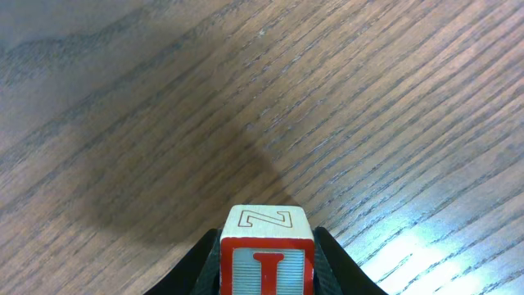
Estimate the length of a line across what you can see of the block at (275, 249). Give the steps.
Real size: about 2.8 cm
Endpoints: (220, 249), (313, 249)
Apparent size = 313 - 220 = 93 px
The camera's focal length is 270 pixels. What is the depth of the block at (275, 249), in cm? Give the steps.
Distance = focal length * real size / apparent size = 270 * 2.8 / 93 = 8.1 cm
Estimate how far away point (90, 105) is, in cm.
10.8
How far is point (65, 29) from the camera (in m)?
0.105
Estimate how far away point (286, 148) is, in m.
0.110
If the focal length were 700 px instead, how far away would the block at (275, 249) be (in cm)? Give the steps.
Distance = focal length * real size / apparent size = 700 * 2.8 / 93 = 21.1 cm
